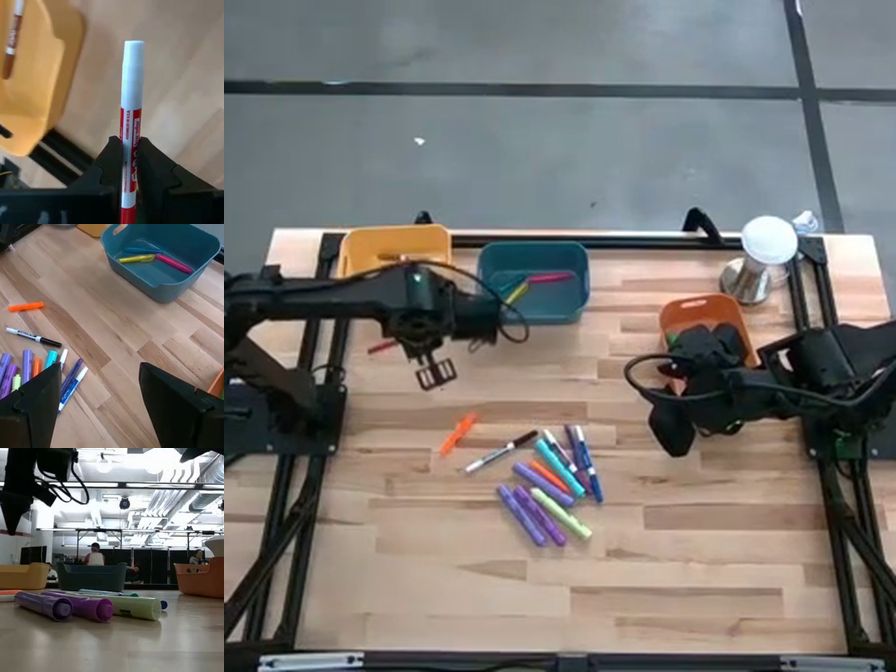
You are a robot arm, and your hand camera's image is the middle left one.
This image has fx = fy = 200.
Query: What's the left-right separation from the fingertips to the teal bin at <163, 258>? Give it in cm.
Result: Right 17.0cm.
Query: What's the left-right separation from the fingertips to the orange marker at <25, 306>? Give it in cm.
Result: Left 14.5cm.
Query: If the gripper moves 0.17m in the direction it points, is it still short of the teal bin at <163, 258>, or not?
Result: Yes.
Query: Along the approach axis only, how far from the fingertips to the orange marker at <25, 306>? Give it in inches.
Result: 14.4in.
